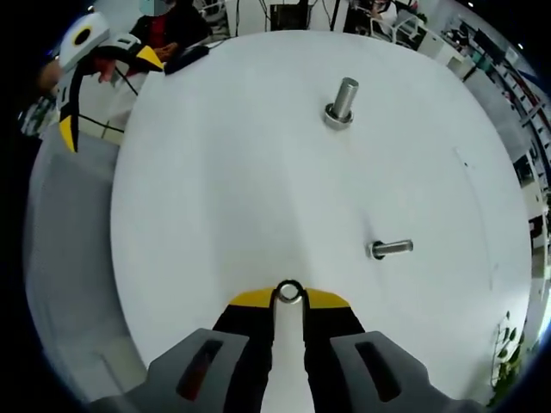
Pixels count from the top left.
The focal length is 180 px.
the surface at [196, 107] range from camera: 8.4 in
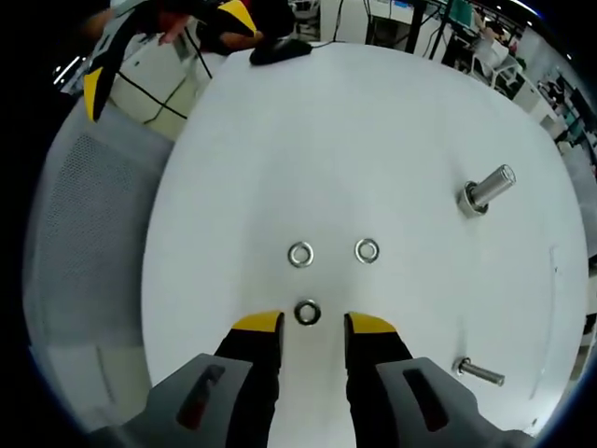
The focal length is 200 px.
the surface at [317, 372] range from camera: 4.5 in
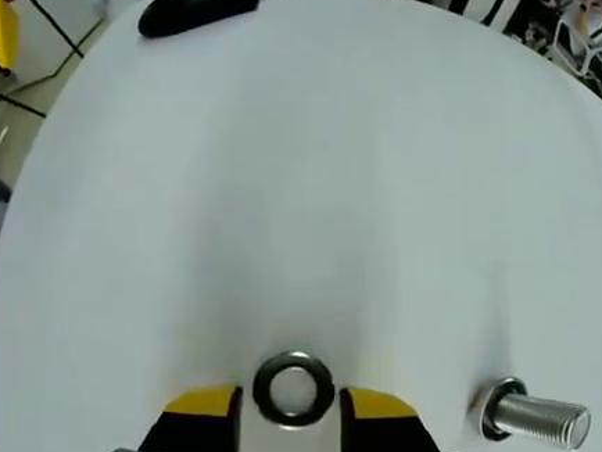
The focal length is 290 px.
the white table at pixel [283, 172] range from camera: 6.0 in
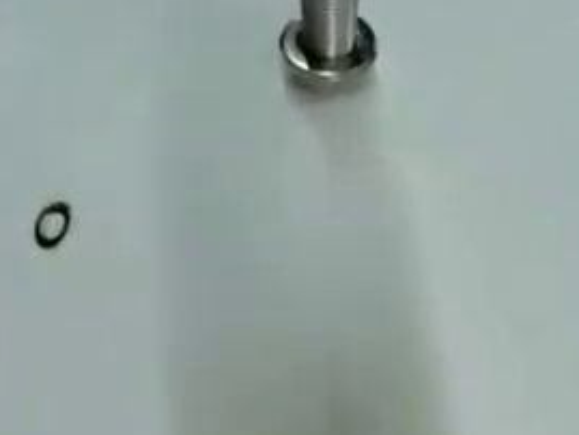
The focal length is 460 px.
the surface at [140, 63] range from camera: 7.6 in
